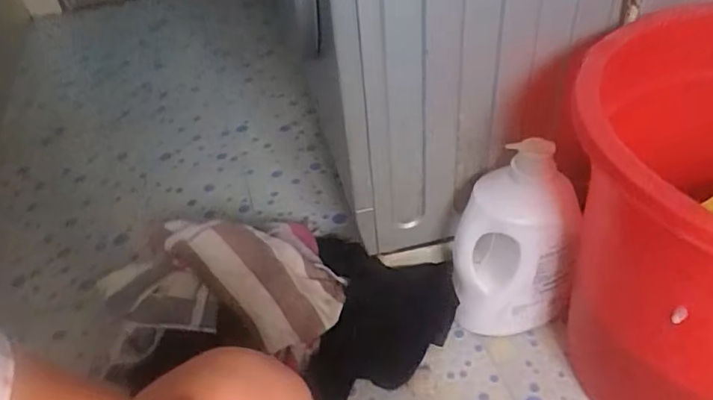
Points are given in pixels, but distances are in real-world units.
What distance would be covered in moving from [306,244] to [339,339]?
185 millimetres

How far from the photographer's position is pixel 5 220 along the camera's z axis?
1166 millimetres

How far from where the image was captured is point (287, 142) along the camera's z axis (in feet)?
4.490

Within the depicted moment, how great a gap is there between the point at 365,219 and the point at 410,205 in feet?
0.243

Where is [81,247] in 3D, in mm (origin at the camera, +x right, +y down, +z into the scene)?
(-581, 100, 1170)

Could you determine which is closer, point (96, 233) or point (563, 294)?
point (563, 294)

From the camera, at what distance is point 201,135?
1.401 m

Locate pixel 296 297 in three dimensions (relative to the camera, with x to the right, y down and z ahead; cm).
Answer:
(-9.2, 14.9, 84.7)

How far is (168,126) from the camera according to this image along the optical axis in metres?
1.429

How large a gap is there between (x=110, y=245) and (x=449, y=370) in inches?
28.56

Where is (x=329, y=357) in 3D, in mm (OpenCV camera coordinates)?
(-43, 254, 892)

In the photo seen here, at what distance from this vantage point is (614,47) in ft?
2.240

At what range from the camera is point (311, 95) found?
4.797 ft

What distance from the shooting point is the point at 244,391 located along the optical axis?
0.368 m

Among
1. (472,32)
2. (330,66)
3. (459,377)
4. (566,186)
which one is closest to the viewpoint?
(566,186)

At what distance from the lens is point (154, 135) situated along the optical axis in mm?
1437

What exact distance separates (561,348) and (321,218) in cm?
53.2

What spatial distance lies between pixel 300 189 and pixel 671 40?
0.771m

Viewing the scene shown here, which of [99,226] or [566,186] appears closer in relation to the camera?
[566,186]

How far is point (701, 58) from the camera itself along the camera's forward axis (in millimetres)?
711

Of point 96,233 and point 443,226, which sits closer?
point 443,226

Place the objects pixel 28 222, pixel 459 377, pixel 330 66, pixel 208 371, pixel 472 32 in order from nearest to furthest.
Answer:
pixel 208 371 < pixel 459 377 < pixel 472 32 < pixel 28 222 < pixel 330 66

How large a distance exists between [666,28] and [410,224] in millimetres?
436
